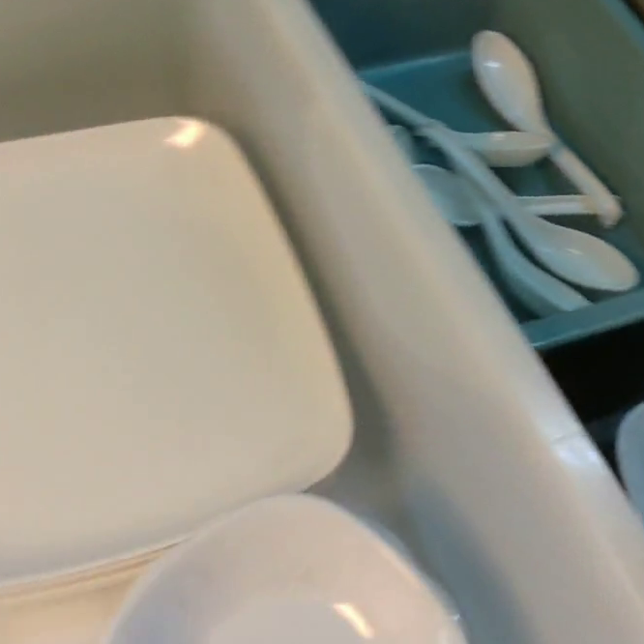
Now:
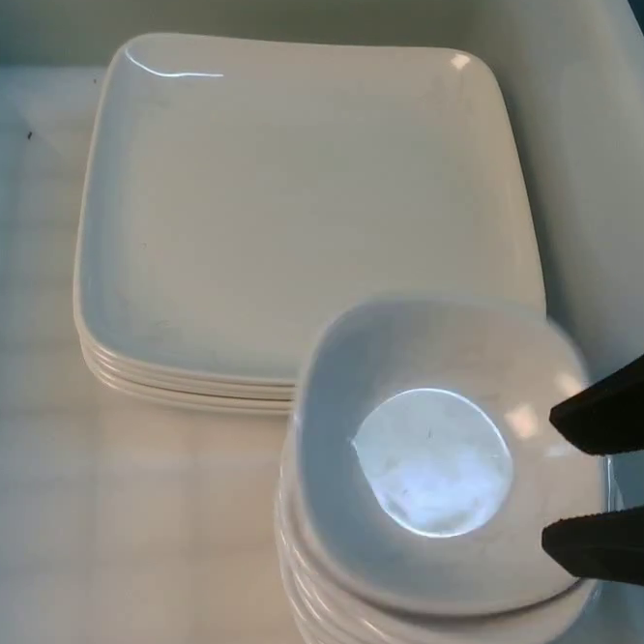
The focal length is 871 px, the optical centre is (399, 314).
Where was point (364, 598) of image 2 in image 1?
out of view
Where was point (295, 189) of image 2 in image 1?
[42, 328]
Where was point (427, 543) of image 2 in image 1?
out of view
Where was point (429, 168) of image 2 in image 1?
[192, 266]
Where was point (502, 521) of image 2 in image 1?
out of view
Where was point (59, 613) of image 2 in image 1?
out of view
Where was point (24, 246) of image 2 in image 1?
out of view
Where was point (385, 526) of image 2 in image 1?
out of view
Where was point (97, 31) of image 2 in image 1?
out of view
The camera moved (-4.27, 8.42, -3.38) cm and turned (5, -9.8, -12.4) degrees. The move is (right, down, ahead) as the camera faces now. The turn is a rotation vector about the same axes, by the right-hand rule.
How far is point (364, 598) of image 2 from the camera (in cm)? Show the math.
Same point in image 1: out of view, so can't triangulate
Estimated depth ≈ 31.4 cm
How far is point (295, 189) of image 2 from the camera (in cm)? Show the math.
Same point in image 1: (42, 328)
Lens distortion: small
Without the rotation = (42, 328) rotated by (-5, 9.8, 12.4) degrees = (202, 343)
Disparity in y = 343 - 189 = 154 px
Pixels from centre = 343 - 314 = 29 px
Depth = (focal length * move down - pixels from centre * move ahead) / disparity = (871 * 8.42 - 29 * (-3.38)) / 154 = (7333.82 - (-98.02)) / 154 = 7431.84 / 154 = 48.3 cm
